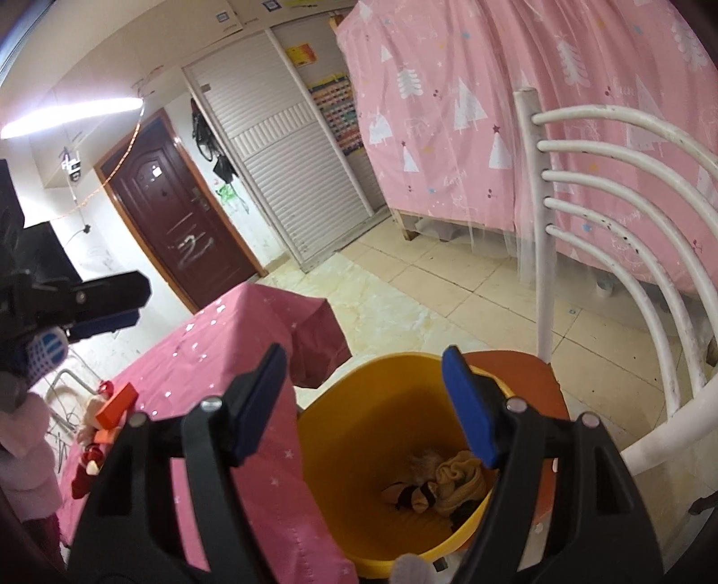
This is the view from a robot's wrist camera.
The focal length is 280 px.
The distance from the camera to the spot at (159, 166) is 1.90 m.
The spot at (275, 146) is at a depth of 1.78 m.
Of the spot at (209, 109) and the spot at (559, 143), the one nearer the lens is the spot at (559, 143).
The distance between the lens and the spot at (472, 267) is 1.35 m.
The camera sees the spot at (219, 87) at a depth of 1.43 m.
